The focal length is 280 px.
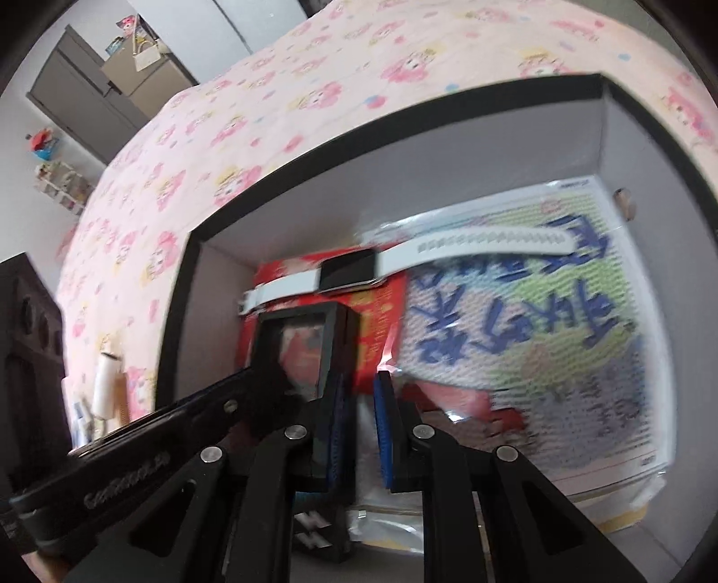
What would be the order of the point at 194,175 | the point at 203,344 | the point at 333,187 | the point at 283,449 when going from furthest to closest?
the point at 194,175 → the point at 203,344 → the point at 333,187 → the point at 283,449

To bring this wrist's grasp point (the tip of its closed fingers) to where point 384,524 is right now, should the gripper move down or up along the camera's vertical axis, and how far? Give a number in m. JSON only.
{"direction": "down", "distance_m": 0.079}

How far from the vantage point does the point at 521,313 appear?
11.4 cm

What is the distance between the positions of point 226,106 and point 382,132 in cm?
60.4

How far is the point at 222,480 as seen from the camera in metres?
0.058

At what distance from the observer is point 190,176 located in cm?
38.2

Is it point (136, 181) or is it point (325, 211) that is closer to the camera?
point (325, 211)

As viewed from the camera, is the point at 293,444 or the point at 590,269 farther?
the point at 590,269

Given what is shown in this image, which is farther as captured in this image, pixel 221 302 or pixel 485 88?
pixel 221 302

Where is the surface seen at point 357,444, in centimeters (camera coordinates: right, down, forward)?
(0.1, 7.2, 13.2)

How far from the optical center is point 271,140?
0.335 meters

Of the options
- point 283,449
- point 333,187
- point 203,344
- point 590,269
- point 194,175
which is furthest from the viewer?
point 194,175

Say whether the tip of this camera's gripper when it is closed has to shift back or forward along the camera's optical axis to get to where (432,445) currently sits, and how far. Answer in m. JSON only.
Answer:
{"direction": "back", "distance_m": 0.058}

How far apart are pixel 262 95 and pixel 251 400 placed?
59.9 cm

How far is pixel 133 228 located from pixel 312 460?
0.596m

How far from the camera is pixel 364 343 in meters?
0.148

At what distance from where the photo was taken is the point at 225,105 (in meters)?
0.471

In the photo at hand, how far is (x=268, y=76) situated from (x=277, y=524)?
2.547ft

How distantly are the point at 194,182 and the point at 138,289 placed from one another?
0.196 metres

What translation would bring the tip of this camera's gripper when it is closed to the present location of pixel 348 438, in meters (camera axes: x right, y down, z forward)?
(-0.004, 0.032, 0.003)

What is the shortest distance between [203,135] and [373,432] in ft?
2.038

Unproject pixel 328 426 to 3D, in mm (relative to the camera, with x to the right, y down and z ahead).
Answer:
(-9, 38, 81)

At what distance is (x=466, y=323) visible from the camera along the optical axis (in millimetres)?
126

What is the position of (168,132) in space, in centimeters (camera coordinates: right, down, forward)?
(-52.3, -49.1, 52.6)

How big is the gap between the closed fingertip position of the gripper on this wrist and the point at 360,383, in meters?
0.013

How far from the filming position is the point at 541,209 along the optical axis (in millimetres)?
124

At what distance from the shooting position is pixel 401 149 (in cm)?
12.5
